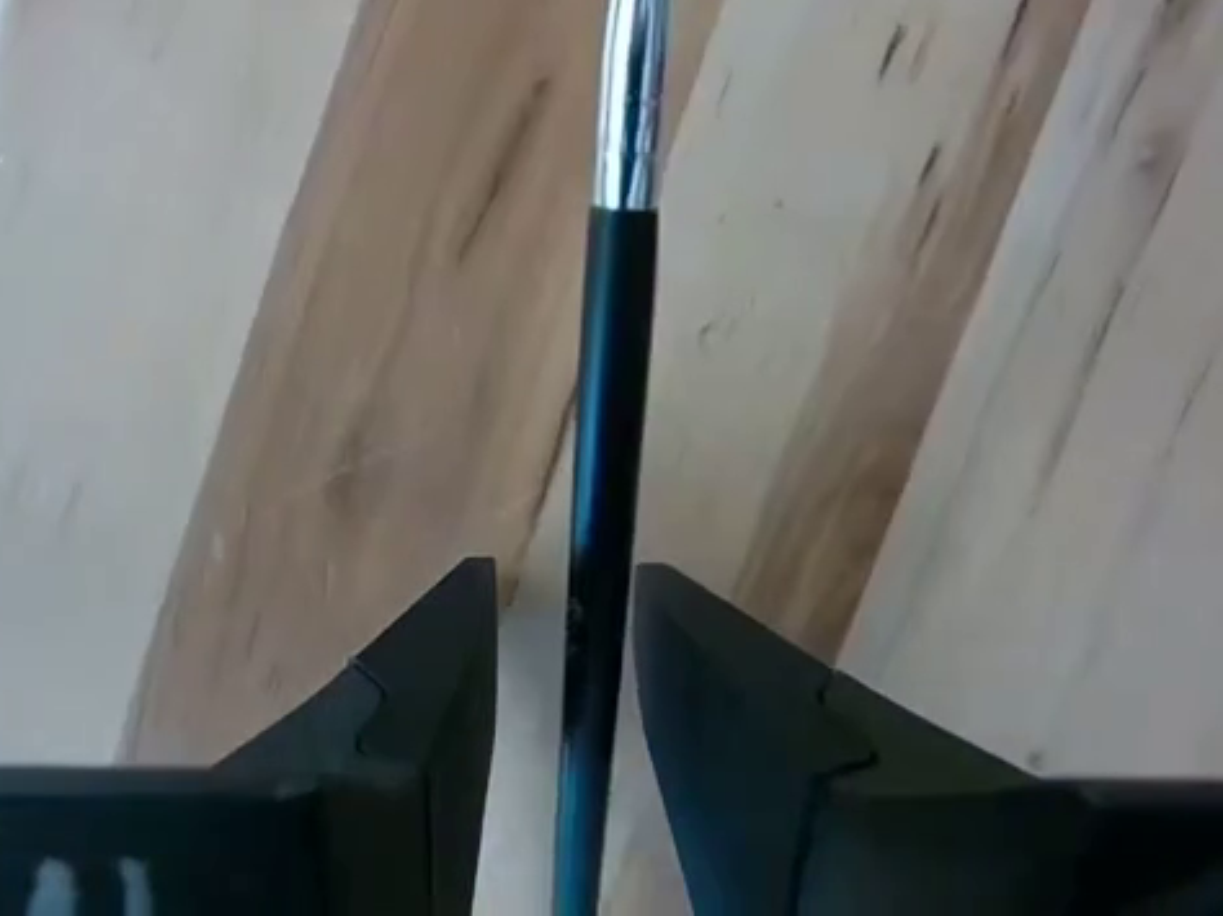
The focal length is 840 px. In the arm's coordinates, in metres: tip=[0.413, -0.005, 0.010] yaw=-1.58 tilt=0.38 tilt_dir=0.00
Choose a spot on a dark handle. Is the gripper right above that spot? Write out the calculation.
Dark handle: at (594, 452)
Where the gripper would land: (581, 606)
Offset right in the image ≈ 0.000 m
Offset up in the image ≈ 0.019 m
Image right, in the arm's axes = (cos(yaw), sin(yaw)) = (cos(-1.58), sin(-1.58)) = (-0.009, -1.000)
Image up, in the arm's axes = (-sin(yaw), cos(yaw)) = (1.000, -0.009)
Move = offset right * image right + offset up * image up = 0.000 * (-0.009, -1.000) + 0.019 * (1.000, -0.009) = (0.019, 0.000) m
New position = tip + move = (0.413, -0.005) + (0.019, 0.000) = (0.432, -0.005) m
Length of the move = sqrt(0.019^2 + 0.000^2) = 0.019 m
Lined up (within 0.02 m)? 0.019 < 0.02, so yes
